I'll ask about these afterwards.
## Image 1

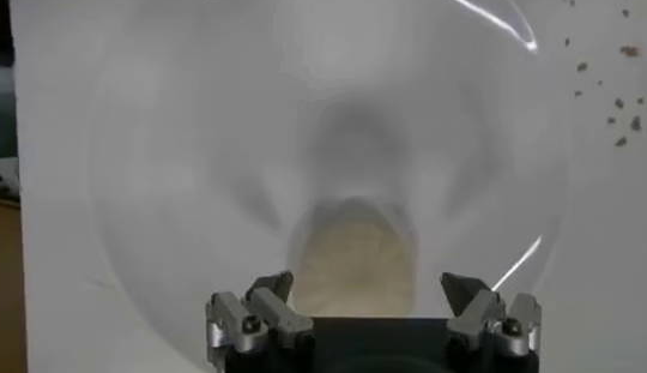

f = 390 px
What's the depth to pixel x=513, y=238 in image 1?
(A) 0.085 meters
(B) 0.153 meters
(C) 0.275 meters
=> (C) 0.275 meters
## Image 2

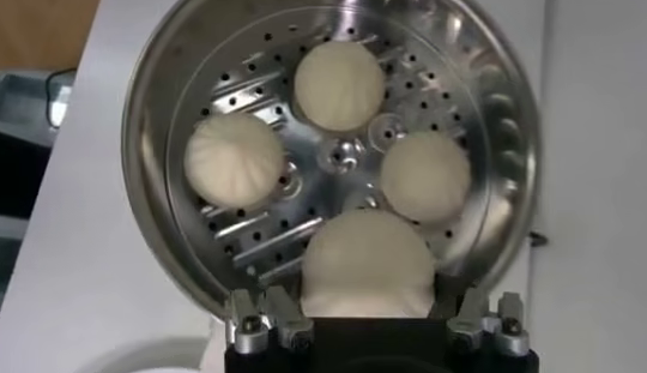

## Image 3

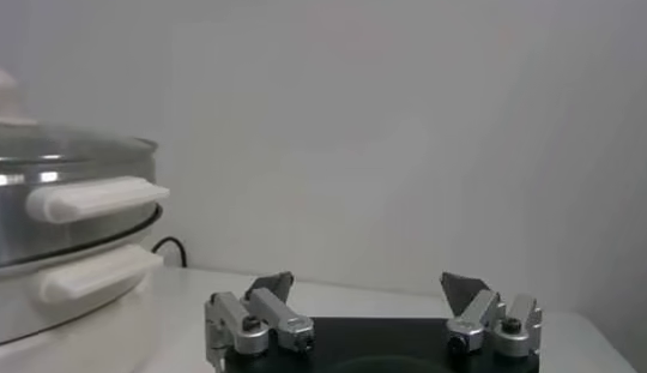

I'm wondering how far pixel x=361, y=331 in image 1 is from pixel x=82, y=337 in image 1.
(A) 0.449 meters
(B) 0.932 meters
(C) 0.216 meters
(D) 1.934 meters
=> (C) 0.216 meters
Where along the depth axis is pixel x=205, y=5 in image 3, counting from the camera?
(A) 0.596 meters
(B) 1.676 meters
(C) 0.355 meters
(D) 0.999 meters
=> (A) 0.596 meters
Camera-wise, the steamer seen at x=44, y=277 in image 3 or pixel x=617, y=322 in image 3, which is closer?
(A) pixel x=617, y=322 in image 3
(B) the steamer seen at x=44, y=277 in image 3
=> (B) the steamer seen at x=44, y=277 in image 3
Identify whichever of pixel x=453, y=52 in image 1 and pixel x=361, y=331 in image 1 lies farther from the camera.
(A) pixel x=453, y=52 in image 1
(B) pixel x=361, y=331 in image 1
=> (A) pixel x=453, y=52 in image 1
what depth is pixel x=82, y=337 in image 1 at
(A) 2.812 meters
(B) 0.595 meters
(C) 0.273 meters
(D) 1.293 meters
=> (C) 0.273 meters
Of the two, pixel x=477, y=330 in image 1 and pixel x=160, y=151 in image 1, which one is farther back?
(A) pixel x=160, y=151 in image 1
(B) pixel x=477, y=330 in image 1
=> (A) pixel x=160, y=151 in image 1
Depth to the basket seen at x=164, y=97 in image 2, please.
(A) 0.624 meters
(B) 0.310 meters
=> (B) 0.310 meters
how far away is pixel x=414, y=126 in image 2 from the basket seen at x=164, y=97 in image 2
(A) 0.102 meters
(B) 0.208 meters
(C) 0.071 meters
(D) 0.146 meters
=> (B) 0.208 meters
